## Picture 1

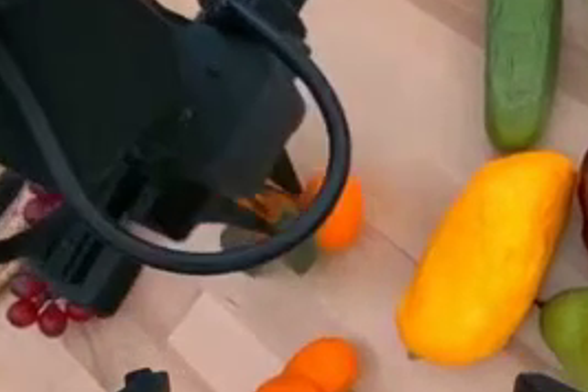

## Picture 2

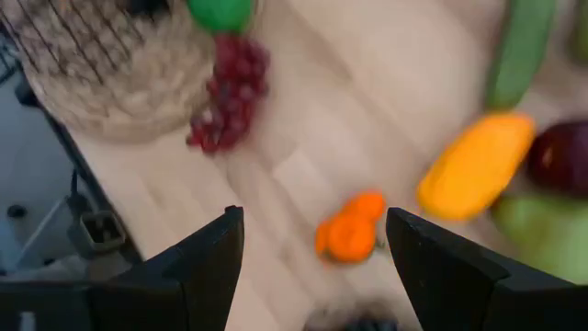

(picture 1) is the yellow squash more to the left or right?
right
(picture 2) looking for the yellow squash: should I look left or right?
right
